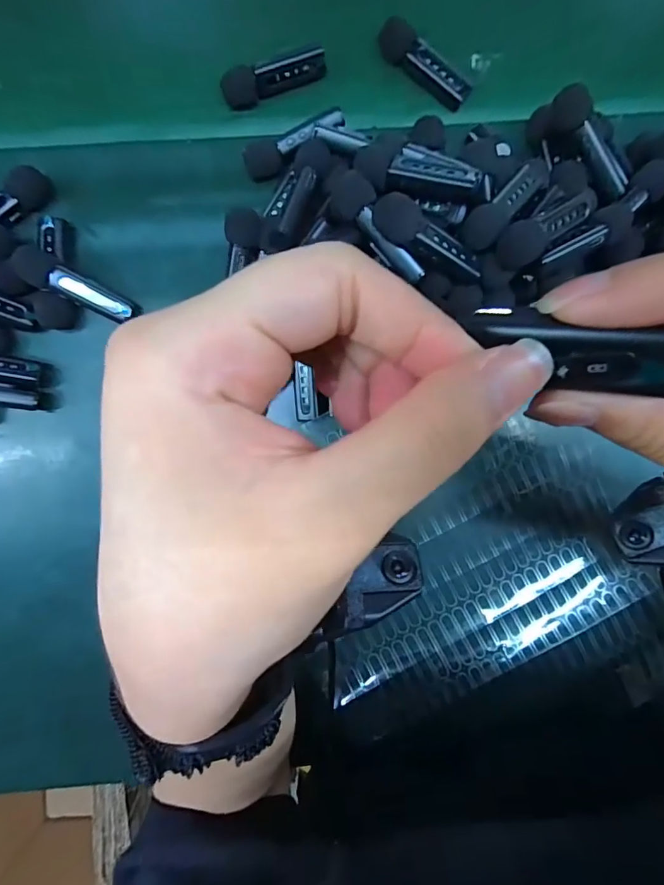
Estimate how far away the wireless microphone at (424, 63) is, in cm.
29.6
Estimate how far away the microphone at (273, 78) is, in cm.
29.3
